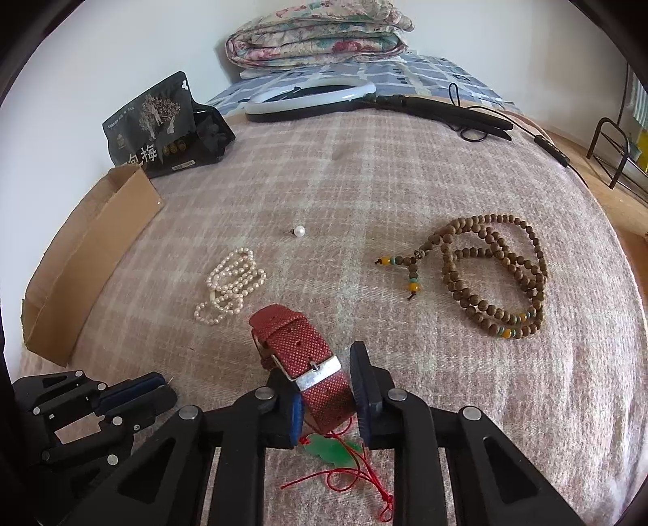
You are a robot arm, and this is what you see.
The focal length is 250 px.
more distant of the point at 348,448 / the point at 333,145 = The point at 333,145
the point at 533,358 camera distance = 111 millimeters
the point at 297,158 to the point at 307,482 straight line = 290 millimeters
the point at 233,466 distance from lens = 46 millimeters
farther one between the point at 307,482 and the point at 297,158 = The point at 297,158
